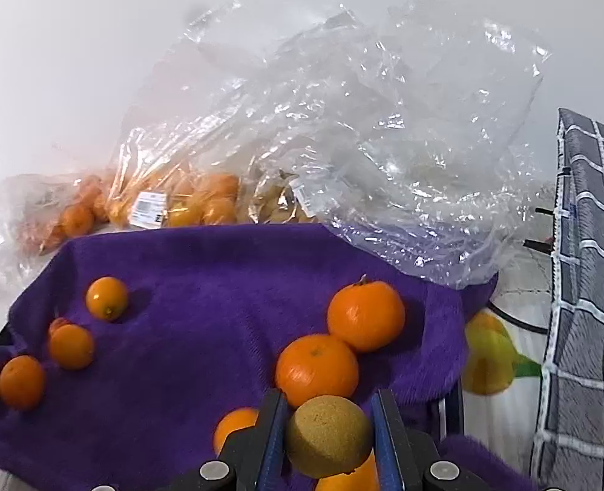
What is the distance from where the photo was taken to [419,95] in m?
0.23

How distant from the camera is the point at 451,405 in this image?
0.15 m

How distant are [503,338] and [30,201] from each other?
1.600ft

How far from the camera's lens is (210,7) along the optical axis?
34.3 centimetres

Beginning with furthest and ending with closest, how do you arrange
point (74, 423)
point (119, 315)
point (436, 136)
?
point (119, 315) > point (436, 136) > point (74, 423)

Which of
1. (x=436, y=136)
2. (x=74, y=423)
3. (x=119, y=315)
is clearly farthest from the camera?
(x=119, y=315)

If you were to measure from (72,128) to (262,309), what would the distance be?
425 mm

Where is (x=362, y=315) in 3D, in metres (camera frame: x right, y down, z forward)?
(0.031, 0.036, 0.188)

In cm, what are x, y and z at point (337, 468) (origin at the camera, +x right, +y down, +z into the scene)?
(0.9, 6.2, 9.1)

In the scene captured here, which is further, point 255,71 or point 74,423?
point 255,71

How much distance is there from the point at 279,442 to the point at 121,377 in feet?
0.56

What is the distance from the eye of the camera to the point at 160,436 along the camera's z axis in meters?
0.18

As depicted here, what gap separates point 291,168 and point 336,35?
0.15 meters

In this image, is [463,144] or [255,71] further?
[255,71]

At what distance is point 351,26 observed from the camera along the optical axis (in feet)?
1.08

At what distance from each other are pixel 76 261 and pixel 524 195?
37.1cm

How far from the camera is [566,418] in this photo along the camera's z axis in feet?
0.42

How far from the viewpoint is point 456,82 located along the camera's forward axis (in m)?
0.20

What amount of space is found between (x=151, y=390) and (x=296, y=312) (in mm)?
106

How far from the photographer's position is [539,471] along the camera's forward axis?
0.12 metres

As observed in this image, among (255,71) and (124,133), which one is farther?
(124,133)

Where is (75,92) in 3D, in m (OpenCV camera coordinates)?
(-0.310, -0.221, 0.414)

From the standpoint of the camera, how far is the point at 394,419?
0.09 meters
